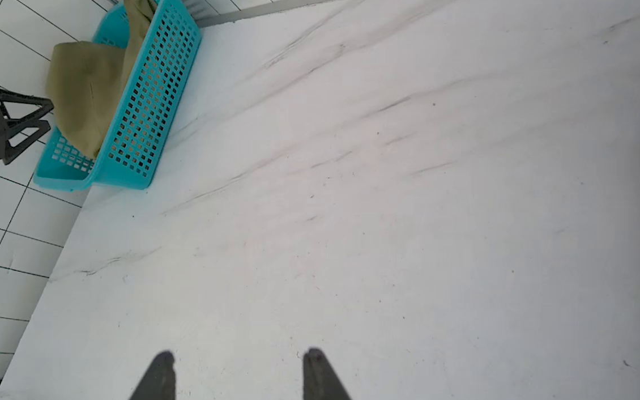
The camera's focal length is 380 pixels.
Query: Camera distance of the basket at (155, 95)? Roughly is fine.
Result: 21 inches
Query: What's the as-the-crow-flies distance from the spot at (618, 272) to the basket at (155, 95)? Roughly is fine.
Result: 21 inches
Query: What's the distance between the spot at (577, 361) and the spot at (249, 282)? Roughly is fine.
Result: 10 inches
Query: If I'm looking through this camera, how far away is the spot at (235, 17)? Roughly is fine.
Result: 23 inches
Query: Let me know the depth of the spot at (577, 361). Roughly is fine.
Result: 10 inches
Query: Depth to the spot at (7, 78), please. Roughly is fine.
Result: 22 inches
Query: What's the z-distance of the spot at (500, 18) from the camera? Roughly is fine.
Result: 14 inches
